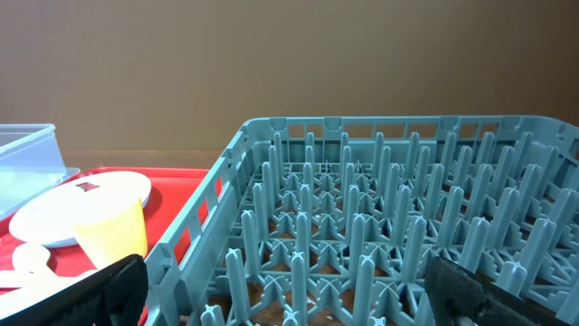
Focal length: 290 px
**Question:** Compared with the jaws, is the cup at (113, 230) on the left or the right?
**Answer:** Left.

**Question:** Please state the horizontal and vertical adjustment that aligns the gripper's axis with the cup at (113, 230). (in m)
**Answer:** 0.181 m left and 0.119 m down.

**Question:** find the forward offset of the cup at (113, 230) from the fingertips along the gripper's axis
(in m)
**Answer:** Approximately 0.174 m.

